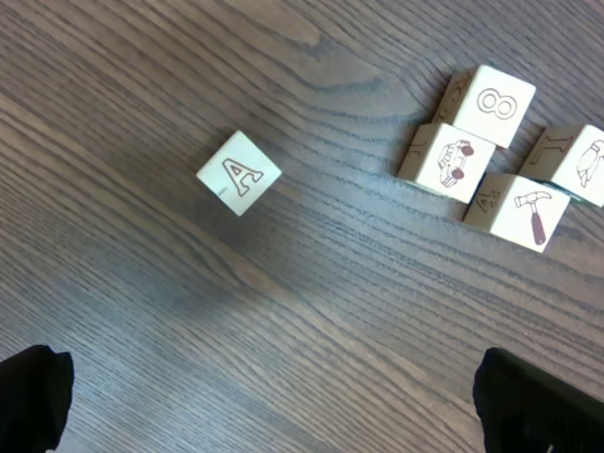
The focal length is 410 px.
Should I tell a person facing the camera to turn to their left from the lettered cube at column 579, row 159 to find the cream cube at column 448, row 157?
no
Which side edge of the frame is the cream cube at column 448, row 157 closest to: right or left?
right
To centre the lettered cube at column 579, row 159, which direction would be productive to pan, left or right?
right
